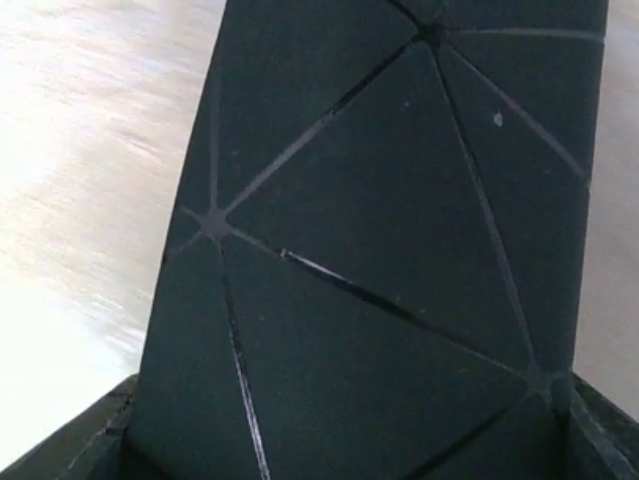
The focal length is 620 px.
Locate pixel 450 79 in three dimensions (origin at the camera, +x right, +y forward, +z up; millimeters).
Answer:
(17, 76, 20)

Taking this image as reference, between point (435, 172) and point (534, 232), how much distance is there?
0.56 inches

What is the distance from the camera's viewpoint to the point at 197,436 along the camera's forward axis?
0.253 ft

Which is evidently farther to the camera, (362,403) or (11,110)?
(11,110)

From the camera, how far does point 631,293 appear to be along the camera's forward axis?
11.4cm

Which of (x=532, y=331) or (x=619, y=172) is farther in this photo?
(x=619, y=172)

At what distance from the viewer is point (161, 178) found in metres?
0.117

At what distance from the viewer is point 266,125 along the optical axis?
0.260 feet

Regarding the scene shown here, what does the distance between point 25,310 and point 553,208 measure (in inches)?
3.68

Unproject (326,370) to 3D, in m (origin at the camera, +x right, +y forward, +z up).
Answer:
(0.001, 0.074, -0.015)

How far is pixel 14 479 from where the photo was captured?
0.066 m

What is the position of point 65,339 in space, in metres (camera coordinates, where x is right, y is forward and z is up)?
(-0.046, 0.115, -0.018)

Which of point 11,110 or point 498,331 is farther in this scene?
point 11,110

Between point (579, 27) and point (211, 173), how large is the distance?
53 millimetres

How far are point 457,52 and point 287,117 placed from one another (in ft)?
0.076

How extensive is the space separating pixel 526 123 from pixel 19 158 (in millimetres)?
93

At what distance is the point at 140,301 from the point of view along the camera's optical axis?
11.5cm

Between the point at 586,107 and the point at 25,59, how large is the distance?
0.103 meters

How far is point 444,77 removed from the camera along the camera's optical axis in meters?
0.076

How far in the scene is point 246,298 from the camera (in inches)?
3.03

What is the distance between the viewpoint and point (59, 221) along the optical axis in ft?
0.384
